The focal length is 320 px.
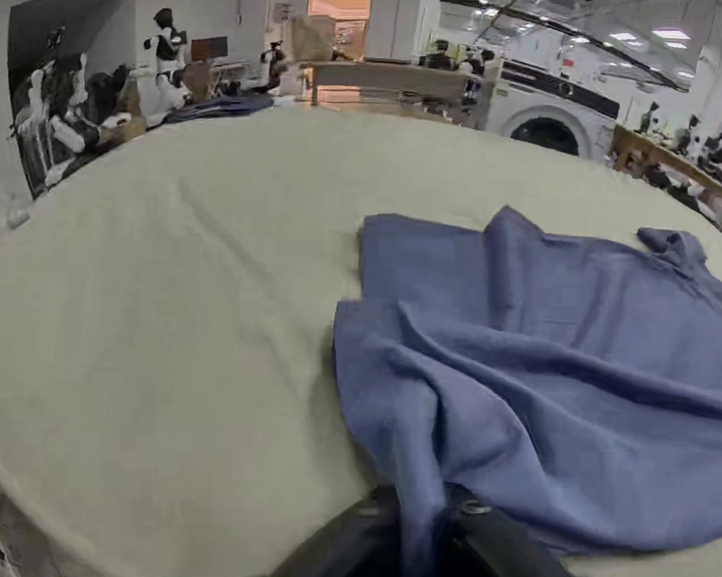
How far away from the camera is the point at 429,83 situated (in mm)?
1315

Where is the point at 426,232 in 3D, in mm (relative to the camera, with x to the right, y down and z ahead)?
(57, -51, 284)

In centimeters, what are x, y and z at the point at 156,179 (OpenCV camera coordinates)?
(-31.2, -17.5, 42.5)

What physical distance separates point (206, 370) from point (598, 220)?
541 millimetres

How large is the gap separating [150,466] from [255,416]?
0.218 feet

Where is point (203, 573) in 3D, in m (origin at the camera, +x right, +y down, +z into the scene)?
(-0.077, 0.118, 0.094)

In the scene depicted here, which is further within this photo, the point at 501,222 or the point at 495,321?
the point at 501,222

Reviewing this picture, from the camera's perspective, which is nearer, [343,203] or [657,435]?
[657,435]

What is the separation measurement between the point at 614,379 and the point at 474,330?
3.82 inches

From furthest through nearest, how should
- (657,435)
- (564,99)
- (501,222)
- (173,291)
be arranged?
(564,99) > (501,222) > (173,291) > (657,435)

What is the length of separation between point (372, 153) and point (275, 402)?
45.6 centimetres

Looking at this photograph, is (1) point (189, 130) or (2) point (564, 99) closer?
(1) point (189, 130)

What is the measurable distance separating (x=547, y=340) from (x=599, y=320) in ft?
0.199

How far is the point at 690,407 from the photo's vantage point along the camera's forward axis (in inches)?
5.09

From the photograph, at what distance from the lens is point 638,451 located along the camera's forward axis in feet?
0.387

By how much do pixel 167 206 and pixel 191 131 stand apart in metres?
0.475

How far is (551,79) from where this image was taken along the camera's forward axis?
1.052 m

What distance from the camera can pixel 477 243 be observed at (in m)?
0.284

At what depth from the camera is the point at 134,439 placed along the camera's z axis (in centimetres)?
14.1

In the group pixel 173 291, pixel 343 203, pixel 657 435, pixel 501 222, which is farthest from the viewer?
pixel 343 203

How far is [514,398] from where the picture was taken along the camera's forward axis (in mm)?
143

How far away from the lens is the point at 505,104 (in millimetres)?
1181

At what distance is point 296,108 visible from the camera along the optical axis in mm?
912
